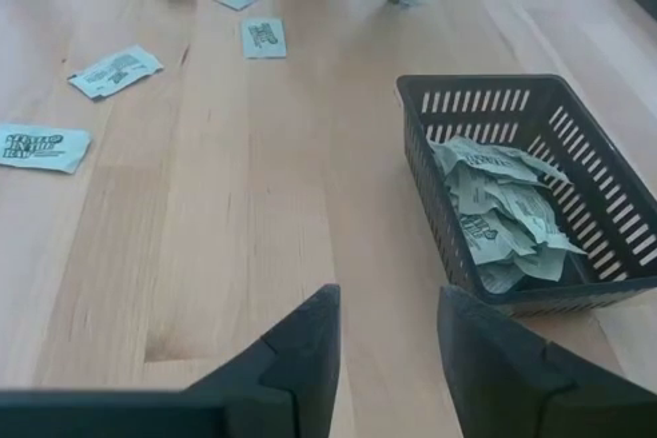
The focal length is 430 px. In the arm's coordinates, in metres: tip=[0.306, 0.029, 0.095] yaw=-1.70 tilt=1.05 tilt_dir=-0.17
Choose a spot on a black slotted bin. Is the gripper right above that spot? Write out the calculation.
Black slotted bin: at (524, 112)
Where the gripper would land: (357, 433)
Gap right in the image ≈ 0.111 m
Gap up in the image ≈ 0.196 m
Image right, in the arm's axes = (cos(yaw), sin(yaw)) = (cos(-1.70), sin(-1.70)) = (-0.129, -0.992)
Image up, in the arm's axes = (-sin(yaw), cos(yaw)) = (0.992, -0.129)
Move = gap right * image right + gap up * image up = 0.111 * (-0.129, -0.992) + 0.196 * (0.992, -0.129) = (0.180, -0.135) m
New position = tip + move = (0.306, 0.029) + (0.180, -0.135) = (0.486, -0.106) m
Length of the move = sqrt(0.180^2 + (-0.135)^2) = 0.225 m
Lined up (within 0.02 m)? 0.225 >= 0.02, so no
